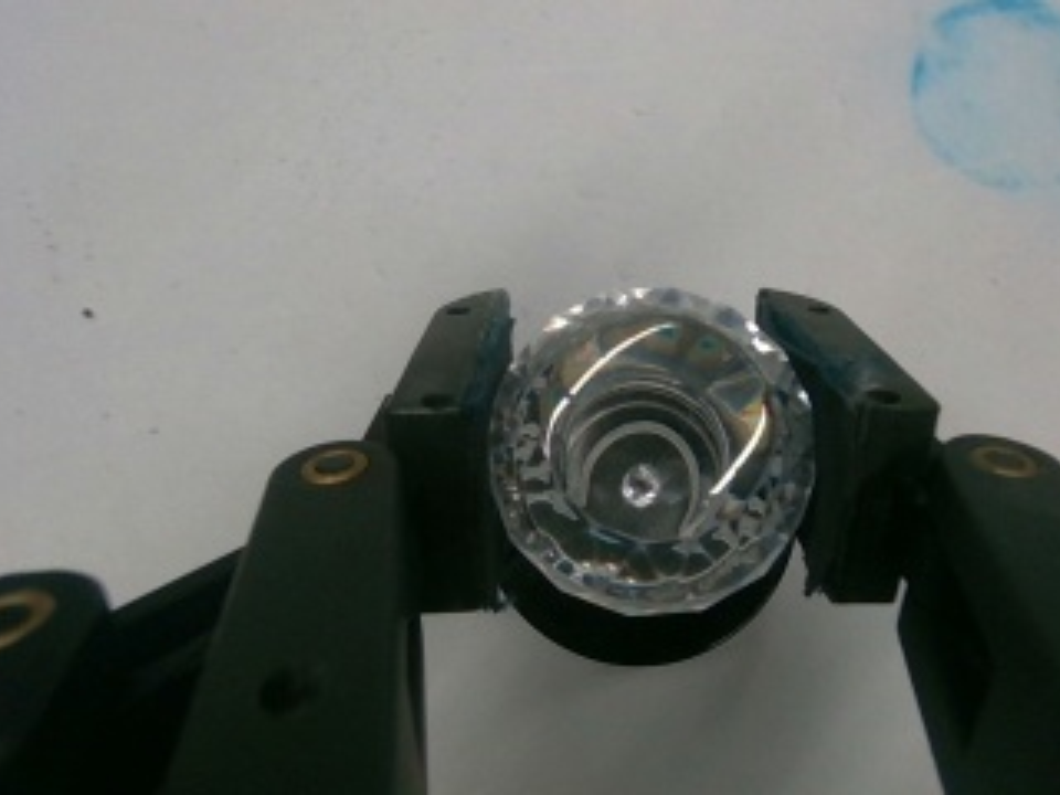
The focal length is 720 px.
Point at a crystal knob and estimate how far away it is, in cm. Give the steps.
Position in the image: (650, 462)
Edges: (652, 289), (652, 614)
Size in pixels = 614 - 289 = 325 px
Actual size ~ 4.2 cm
Distance = focal length * actual size / size in pixels = 720 * 4.2 / 325 = 9.3 cm
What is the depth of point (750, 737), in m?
0.128
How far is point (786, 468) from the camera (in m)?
0.091
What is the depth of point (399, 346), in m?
0.149
